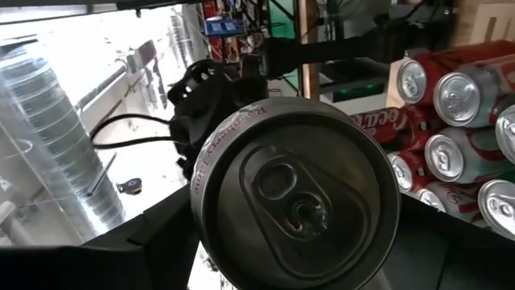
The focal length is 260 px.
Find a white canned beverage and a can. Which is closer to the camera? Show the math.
White canned beverage: at (475, 89), depth: about 23.9 cm
Can: at (422, 71), depth: about 29.6 cm
Depths: 23.9 < 29.6
Closer to the camera: white canned beverage
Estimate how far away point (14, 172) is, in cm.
206.2
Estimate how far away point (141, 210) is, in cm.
376.0
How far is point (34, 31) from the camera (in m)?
1.941
